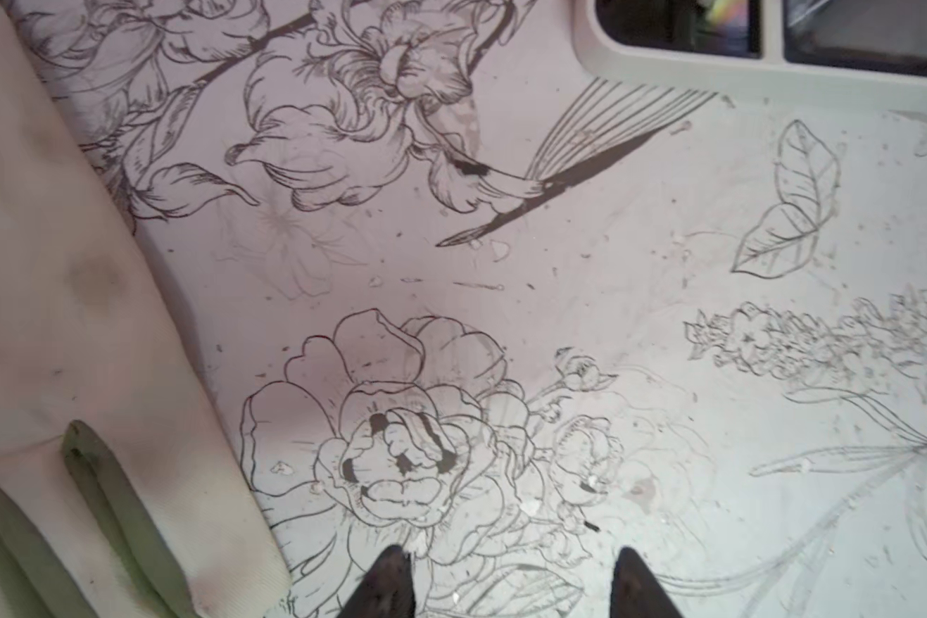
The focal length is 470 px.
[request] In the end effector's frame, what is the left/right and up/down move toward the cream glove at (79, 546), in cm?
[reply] 13.7 cm left, 4.4 cm down
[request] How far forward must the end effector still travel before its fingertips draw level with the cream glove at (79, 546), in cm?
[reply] 3.9 cm
